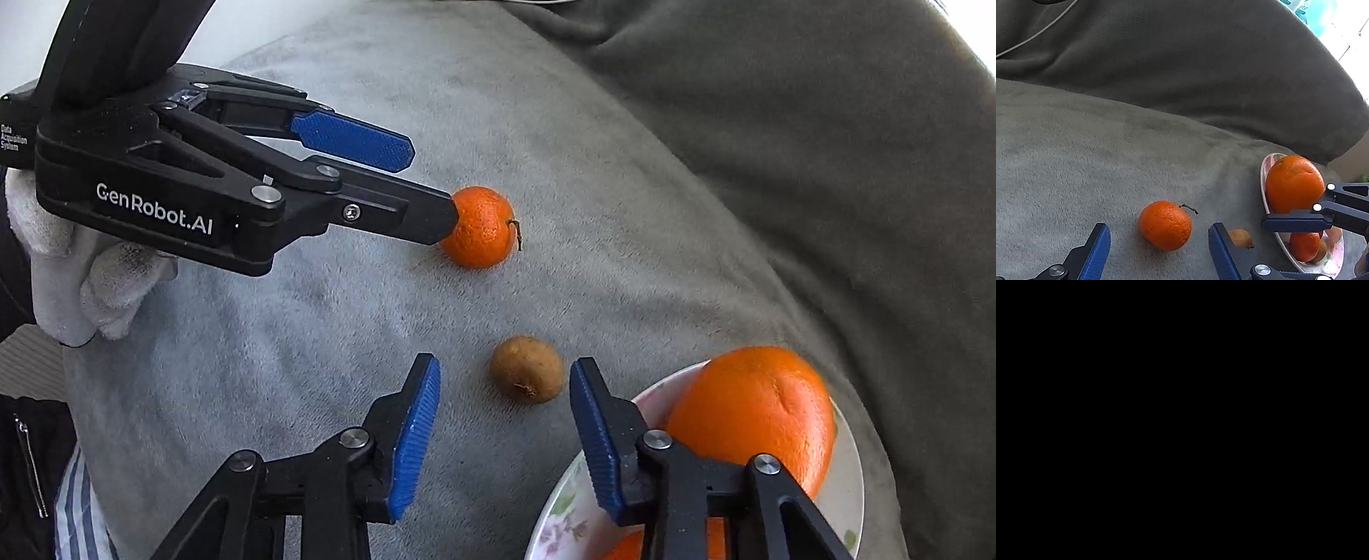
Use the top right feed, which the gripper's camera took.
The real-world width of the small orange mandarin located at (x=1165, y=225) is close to 0.037m.
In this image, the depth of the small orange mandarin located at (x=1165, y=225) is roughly 0.137m.
